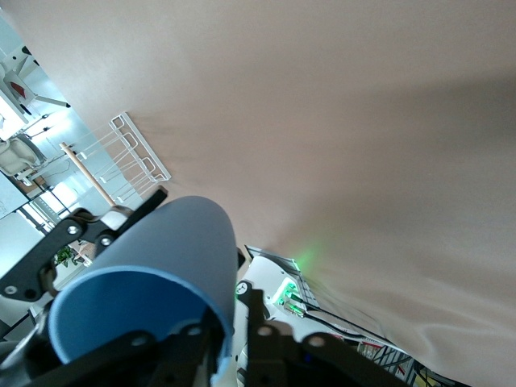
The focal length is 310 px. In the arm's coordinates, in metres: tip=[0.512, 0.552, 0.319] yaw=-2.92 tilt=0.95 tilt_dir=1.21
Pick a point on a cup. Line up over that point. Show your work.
Cup: at (152, 266)
Where the gripper would land: (428, 68)
Offset right in the image ≈ -0.018 m
Offset up in the image ≈ 0.062 m (measured in the arm's xy plane; from this camera angle, the point appears below the landing spot)
Image right, in the arm's axes = (cos(yaw), sin(yaw)) = (cos(-2.92), sin(-2.92)) = (-0.976, -0.220)
Image up, in the arm's axes = (-sin(yaw), cos(yaw)) = (0.220, -0.976)
Move = offset right × image right + offset up × image up = -0.018 × (-0.976, -0.220) + 0.062 × (0.220, -0.976) = (0.031, -0.057) m
Target = tip + move = (0.512, 0.552) + (0.031, -0.057) = (0.543, 0.495) m
Distance to move = √(0.031² + (-0.057)²) = 0.065 m
Lined up before moving (within 0.02 m)? 0.065 ≥ 0.02, so no
